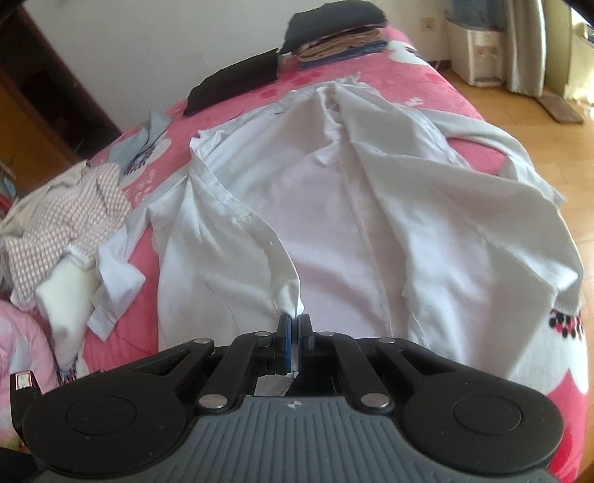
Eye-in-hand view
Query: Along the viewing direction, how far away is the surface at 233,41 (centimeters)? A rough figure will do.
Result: Roughly 114 cm
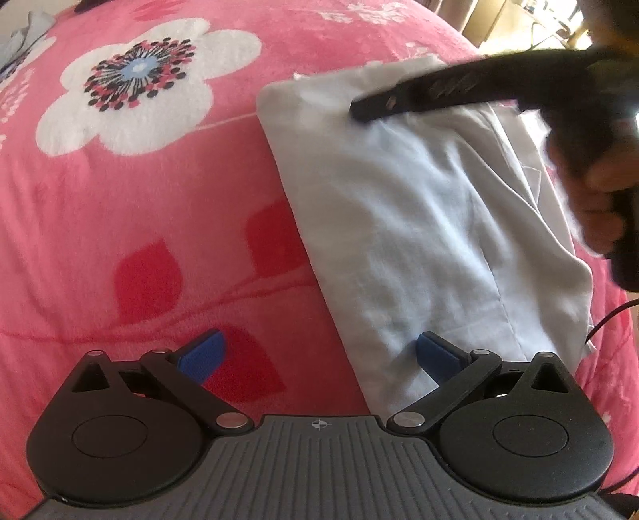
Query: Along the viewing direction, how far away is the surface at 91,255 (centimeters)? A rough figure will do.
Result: Roughly 13 cm
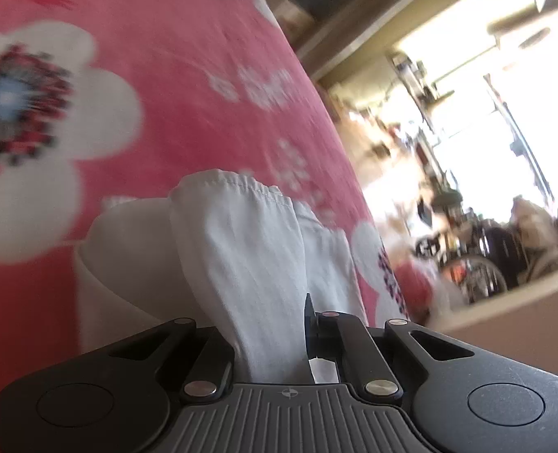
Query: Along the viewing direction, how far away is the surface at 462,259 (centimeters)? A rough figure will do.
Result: Roughly 147 cm
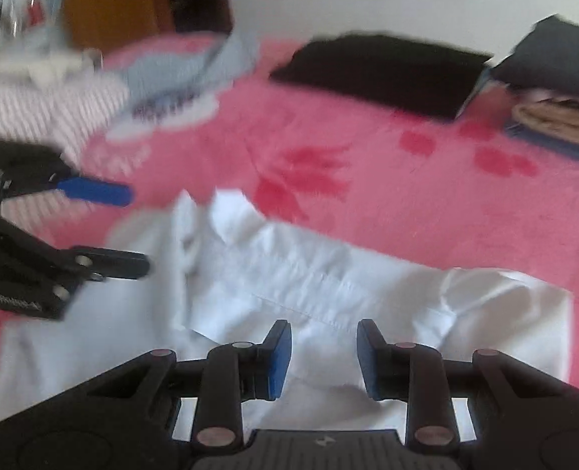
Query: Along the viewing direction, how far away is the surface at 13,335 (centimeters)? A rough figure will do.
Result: Roughly 25 cm
